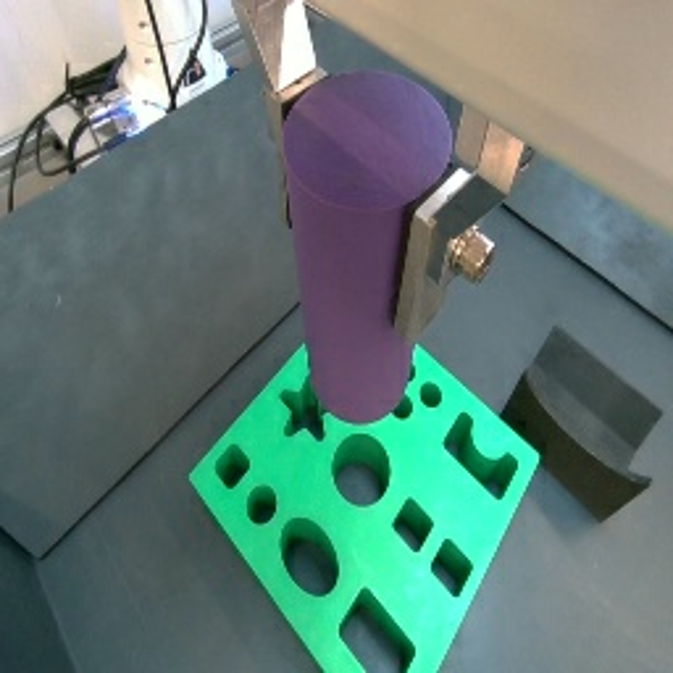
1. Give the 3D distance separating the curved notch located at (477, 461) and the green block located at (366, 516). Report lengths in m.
0.117
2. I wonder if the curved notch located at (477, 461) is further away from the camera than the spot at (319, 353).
yes
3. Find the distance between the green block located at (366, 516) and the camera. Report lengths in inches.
13.8
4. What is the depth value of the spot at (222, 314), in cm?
46.0
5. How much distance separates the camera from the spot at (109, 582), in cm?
37.2
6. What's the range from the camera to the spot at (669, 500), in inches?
16.1
